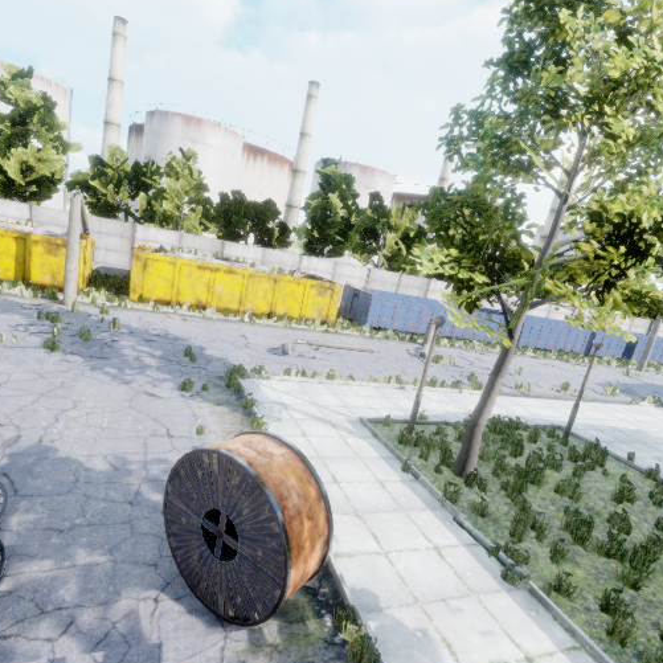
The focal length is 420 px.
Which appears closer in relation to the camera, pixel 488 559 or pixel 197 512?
pixel 197 512

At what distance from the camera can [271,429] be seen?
10.4 meters

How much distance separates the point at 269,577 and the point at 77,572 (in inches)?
105

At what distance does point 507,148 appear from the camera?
8.51 meters

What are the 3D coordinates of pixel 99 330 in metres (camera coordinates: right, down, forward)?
(-8.68, -0.04, 15.34)

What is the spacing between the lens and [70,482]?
6767mm

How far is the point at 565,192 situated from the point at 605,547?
679cm

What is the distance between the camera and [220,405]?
11.1 meters

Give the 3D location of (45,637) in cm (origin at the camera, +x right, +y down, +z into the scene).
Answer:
(-306, 327, 426)

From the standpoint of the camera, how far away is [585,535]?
8.19 m

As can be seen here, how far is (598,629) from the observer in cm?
625

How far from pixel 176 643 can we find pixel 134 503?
8.66ft

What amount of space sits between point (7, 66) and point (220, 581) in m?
32.5

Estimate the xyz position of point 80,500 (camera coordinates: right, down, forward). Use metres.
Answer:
(-3.98, 2.68, 6.39)

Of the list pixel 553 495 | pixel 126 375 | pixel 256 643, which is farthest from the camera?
pixel 126 375

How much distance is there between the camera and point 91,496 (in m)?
6.54

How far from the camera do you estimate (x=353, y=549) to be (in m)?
6.65

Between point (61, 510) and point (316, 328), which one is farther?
point (316, 328)

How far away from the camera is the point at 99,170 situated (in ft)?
88.5

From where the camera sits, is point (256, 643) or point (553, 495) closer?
point (256, 643)

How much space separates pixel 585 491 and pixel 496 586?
551cm

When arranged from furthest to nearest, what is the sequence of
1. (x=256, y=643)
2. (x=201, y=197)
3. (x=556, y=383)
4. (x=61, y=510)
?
(x=201, y=197) > (x=556, y=383) > (x=61, y=510) > (x=256, y=643)

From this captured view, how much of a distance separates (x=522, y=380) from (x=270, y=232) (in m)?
21.9
